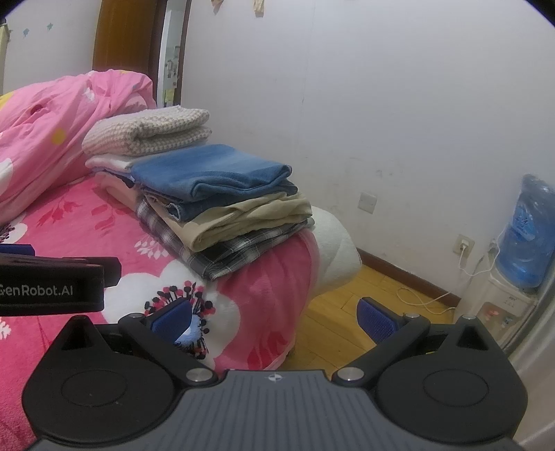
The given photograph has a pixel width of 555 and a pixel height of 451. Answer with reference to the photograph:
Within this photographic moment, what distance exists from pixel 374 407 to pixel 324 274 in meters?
0.509

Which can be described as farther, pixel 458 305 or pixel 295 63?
pixel 295 63

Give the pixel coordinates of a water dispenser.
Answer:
[513,278]

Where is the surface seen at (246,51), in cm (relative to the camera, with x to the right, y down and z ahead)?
(-19.3, -118.6, 133.1)

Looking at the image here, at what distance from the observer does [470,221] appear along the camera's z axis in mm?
908

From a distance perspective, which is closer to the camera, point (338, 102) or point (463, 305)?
point (463, 305)

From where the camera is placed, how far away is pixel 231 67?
1447mm

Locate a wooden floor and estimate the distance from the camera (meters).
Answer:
[333,312], 1.016 meters

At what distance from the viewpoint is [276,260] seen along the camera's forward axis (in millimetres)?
446

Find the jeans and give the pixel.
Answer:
[215,173]

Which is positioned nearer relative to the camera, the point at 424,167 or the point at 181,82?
the point at 424,167

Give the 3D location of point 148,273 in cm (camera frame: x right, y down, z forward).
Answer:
(-18.6, 5.1, 34.4)

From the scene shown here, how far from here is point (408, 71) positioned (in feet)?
2.798

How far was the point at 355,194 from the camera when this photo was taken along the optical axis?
1249mm

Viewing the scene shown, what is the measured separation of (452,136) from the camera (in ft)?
2.775

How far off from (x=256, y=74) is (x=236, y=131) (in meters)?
0.415

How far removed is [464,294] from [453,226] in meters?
0.334

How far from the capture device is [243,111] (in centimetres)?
151.7

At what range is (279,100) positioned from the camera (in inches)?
52.16

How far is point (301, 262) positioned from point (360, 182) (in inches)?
34.55
